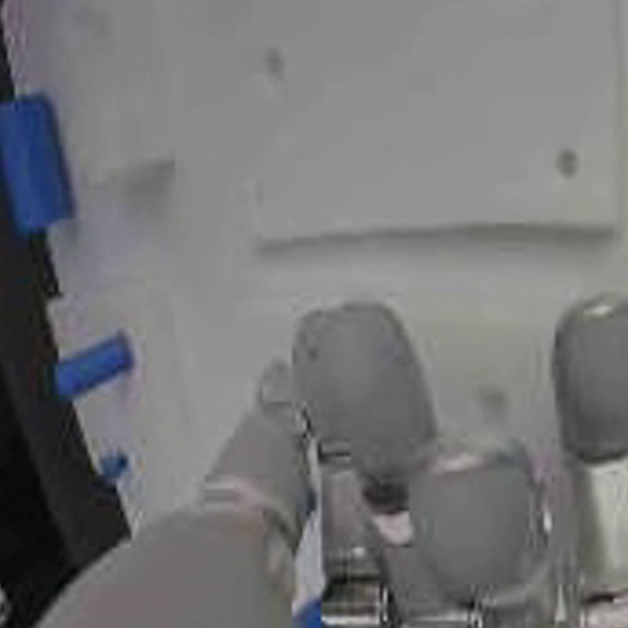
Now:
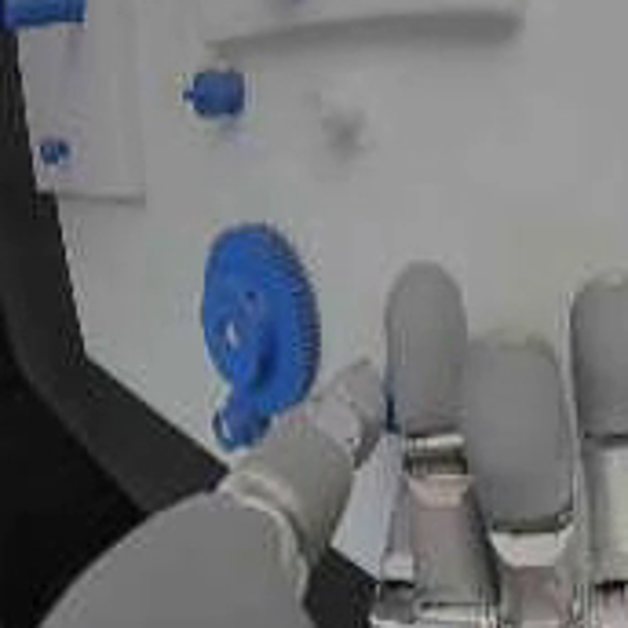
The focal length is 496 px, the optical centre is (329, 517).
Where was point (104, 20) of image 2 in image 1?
[152, 376]
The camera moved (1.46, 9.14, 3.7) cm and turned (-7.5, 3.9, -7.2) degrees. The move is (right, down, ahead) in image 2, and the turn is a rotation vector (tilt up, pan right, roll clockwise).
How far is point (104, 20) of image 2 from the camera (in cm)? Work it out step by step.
Match in image 1: (152, 376)
Lens distortion: too large to triangulate
Estimated depth: about 17.0 cm
